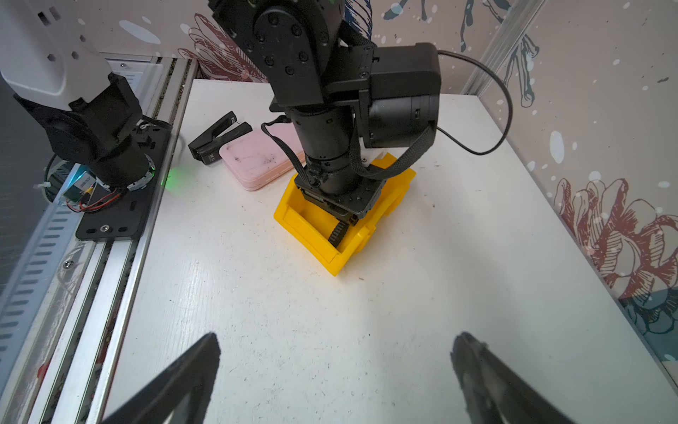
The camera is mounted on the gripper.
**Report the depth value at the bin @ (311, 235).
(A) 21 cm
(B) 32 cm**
(B) 32 cm

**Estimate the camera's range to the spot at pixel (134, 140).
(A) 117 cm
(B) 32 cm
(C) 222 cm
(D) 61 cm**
(B) 32 cm

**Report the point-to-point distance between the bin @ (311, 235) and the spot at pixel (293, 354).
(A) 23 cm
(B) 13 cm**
(B) 13 cm

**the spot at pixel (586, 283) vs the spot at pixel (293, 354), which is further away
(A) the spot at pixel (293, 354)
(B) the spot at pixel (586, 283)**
(B) the spot at pixel (586, 283)

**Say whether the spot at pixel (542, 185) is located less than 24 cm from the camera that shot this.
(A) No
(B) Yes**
(A) No

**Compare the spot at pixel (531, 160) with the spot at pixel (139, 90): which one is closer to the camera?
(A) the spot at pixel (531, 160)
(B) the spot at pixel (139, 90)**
(B) the spot at pixel (139, 90)

